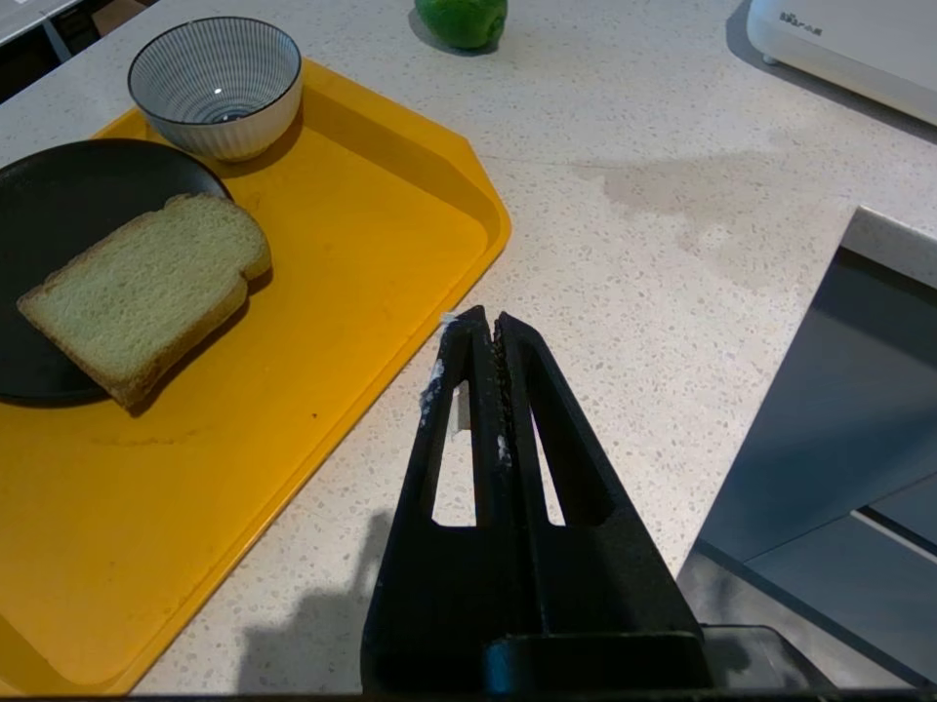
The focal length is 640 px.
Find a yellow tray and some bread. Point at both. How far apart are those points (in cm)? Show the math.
Yellow tray: at (21, 562), depth ≈ 33.0 cm
Bread: at (130, 305), depth ≈ 36.6 cm
Gap in the image plane ≈ 14.2 cm
Depth gap = 36.6 - 33.0 = 3.6 cm
Distance = sqrt(gap in the image plane^2 + depth gap^2) = sqrt(14.2^2 + 3.6^2) = 14.6 cm
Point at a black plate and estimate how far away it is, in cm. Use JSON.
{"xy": [56, 201], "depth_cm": 43.4}
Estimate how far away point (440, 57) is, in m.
0.541
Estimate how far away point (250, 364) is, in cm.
38.8
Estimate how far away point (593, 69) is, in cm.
53.5
